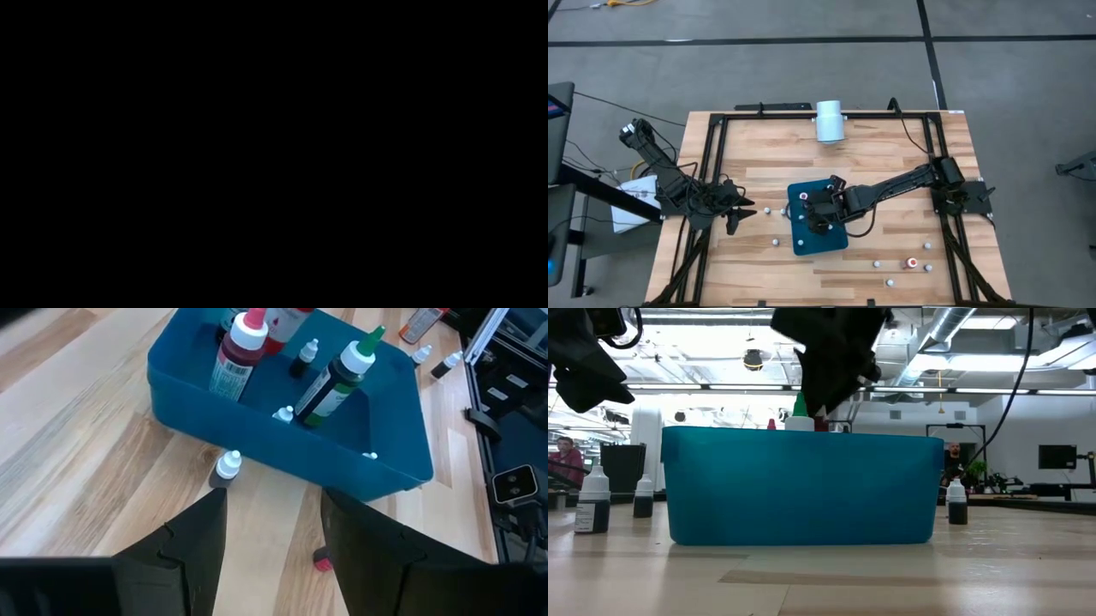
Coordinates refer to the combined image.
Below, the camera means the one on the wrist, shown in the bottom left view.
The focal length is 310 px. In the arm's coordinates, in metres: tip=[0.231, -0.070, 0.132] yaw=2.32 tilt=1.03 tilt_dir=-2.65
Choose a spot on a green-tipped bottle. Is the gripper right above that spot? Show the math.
Green-tipped bottle: at (336, 381)
Going straight down, the gripper lands at: (186, 585)
Offset right in the picture ≈ 0.099 m
Offset up in the picture ≈ 0.163 m
Picture right, in the arm's axes = (cos(yaw), sin(yaw)) = (cos(2.32), sin(2.32)) = (-0.681, 0.732)
Picture up, in the arm's axes = (-sin(yaw), cos(yaw)) = (-0.732, -0.681)
Move = offset right · picture right + offset up · picture up = 0.099 · (-0.681, 0.732) + 0.163 · (-0.732, -0.681) = (-0.187, -0.039) m
New position = tip + move = (0.231, -0.070) + (-0.187, -0.039) = (0.044, -0.109) m
Distance to move = √((-0.187)² + (-0.039)²) = 0.191 m
Lined up (within 0.02 m)? 0.191 ≥ 0.02, so no
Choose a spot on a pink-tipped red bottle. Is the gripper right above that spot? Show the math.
Pink-tipped red bottle: at (239, 347)
Going straight down, the gripper lands at: (186, 585)
Offset right in the picture ≈ 0.002 m
Offset up in the picture ≈ 0.153 m
Picture right, in the arm's axes = (cos(yaw), sin(yaw)) = (cos(2.32), sin(2.32)) = (-0.681, 0.732)
Picture up, in the arm's axes = (-sin(yaw), cos(yaw)) = (-0.732, -0.681)
Move = offset right · picture right + offset up · picture up = 0.002 · (-0.681, 0.732) + 0.153 · (-0.732, -0.681) = (-0.113, -0.103) m
New position = tip + move = (0.231, -0.070) + (-0.113, -0.103) = (0.118, -0.173) m
Distance to move = √((-0.113)² + (-0.103)²) = 0.153 m
Lined up (within 0.02 m)? 0.153 ≥ 0.02, so no
